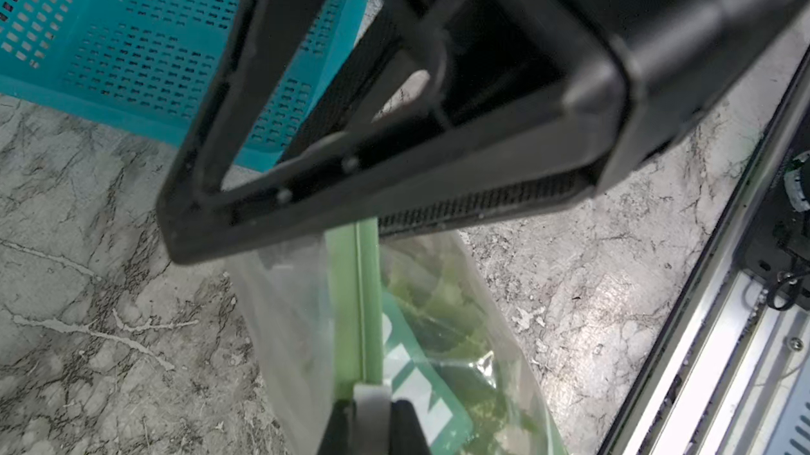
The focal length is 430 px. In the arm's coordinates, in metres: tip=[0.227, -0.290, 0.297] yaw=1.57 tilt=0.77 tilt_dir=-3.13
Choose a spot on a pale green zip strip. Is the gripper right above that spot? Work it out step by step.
Pale green zip strip: pixel (359, 304)
Spot straight below the gripper: (364, 419)
Offset right in the picture ≈ -0.001 m
Offset up in the picture ≈ 0.023 m
Picture right, in the arm's axes = (cos(yaw), sin(yaw)) = (cos(1.57), sin(1.57)) = (0.001, 1.000)
Picture up, in the arm's axes = (-sin(yaw), cos(yaw)) = (-1.000, 0.001)
Move = offset right * picture right + offset up * picture up = -0.001 * (0.001, 1.000) + 0.023 * (-1.000, 0.001) = (-0.023, -0.001) m
Target = tip + move = (0.227, -0.290) + (-0.023, -0.001) = (0.204, -0.291) m
Distance to move = sqrt((-0.023)^2 + (-0.001)^2) = 0.023 m
Lined up (within 0.02 m)? 0.023 >= 0.02, so no
